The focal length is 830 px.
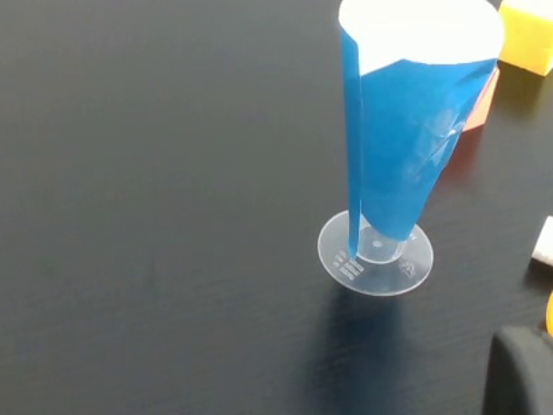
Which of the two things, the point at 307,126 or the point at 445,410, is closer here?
the point at 445,410

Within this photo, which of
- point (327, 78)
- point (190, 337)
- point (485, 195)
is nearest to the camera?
point (190, 337)

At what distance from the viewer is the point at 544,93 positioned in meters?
0.48

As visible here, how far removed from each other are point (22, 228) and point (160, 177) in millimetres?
73

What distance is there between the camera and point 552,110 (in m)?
0.47

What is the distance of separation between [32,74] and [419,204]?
258 millimetres

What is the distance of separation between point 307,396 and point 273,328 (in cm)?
3.5

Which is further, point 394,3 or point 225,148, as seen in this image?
point 225,148

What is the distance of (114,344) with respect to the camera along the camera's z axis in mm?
344

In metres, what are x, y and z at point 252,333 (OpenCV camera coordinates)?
(-0.010, 0.053, 0.351)

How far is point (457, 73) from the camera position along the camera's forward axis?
278 millimetres

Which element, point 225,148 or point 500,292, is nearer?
point 500,292

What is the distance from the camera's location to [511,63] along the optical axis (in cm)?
50.2

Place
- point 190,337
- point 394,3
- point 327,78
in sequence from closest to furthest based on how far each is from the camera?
point 394,3 → point 190,337 → point 327,78

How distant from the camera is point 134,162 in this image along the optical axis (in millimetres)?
428

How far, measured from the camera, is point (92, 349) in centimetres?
34.1

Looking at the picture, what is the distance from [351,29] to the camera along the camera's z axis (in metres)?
0.28

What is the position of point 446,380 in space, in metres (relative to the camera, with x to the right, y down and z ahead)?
(0.067, 0.068, 0.338)

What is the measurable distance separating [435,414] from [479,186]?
137 mm

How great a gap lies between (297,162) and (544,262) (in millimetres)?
129

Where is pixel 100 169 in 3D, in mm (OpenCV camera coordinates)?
(-90, -20, 423)

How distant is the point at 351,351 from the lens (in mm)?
346

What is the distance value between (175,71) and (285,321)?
0.645 ft
